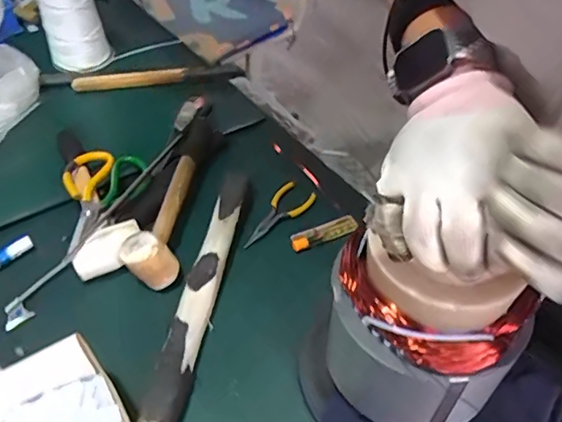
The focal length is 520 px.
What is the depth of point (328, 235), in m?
0.624
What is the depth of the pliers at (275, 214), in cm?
64.8
